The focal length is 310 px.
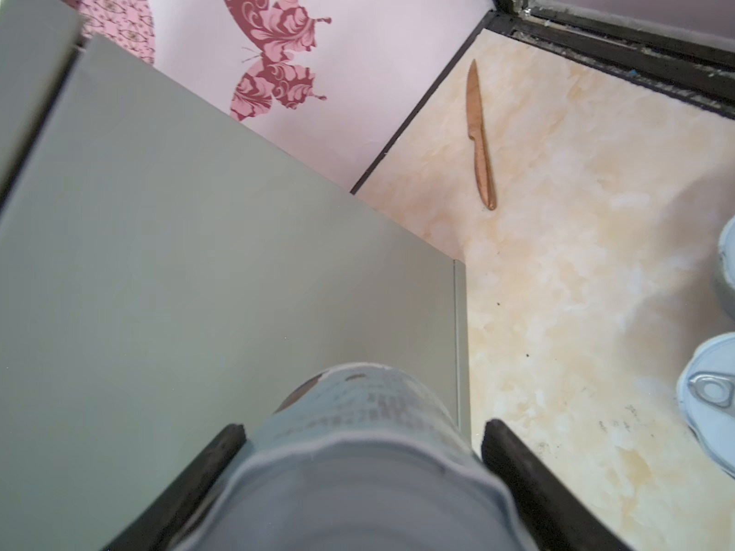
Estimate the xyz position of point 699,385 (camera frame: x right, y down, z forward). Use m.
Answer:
(0.174, 0.054, 0.166)

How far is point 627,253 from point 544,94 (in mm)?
187

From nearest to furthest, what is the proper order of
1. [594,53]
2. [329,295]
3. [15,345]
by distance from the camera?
[15,345] < [329,295] < [594,53]

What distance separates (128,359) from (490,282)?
0.977ft

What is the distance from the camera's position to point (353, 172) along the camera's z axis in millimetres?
556

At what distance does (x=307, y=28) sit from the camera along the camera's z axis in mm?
402

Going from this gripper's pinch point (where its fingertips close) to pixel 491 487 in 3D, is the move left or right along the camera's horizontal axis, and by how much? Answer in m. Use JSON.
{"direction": "right", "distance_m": 0.027}

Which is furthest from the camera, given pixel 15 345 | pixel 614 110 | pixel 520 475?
pixel 614 110

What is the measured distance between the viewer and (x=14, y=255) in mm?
101

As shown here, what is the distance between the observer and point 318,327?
7.46 inches

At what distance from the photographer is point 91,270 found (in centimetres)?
11.4

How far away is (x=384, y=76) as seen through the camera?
47.1 centimetres

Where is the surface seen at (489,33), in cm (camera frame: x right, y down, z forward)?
(16.6, -30.9, 40.8)

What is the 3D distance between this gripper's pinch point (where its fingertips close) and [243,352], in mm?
83

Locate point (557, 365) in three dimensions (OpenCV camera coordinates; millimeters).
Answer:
(158, 70, 263)

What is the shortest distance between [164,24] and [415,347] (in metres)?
0.443

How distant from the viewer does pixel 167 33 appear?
356 mm

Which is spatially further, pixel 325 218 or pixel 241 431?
pixel 325 218

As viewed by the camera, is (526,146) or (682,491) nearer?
(682,491)

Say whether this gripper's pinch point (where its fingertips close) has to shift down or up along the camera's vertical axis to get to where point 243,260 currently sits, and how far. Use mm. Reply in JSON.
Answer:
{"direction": "up", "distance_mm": 54}

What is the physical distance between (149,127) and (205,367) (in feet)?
0.341

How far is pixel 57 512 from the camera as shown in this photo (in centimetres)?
10.2

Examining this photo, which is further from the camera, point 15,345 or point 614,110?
point 614,110

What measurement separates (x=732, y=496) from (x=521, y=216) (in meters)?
0.224

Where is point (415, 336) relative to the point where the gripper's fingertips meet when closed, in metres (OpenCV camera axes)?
(0.043, 0.002, 0.168)

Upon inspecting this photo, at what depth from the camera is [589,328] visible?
0.834 feet

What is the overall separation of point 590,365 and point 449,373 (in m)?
0.111
